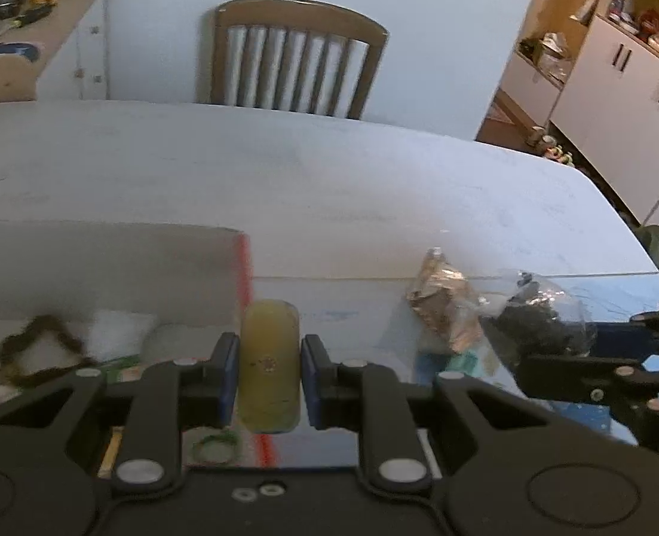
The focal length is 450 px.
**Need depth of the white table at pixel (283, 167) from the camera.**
~0.527 m

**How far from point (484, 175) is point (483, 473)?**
~0.639 m

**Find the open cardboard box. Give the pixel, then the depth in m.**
(68, 262), 0.273 m

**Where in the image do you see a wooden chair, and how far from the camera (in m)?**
(298, 56), 1.122 m

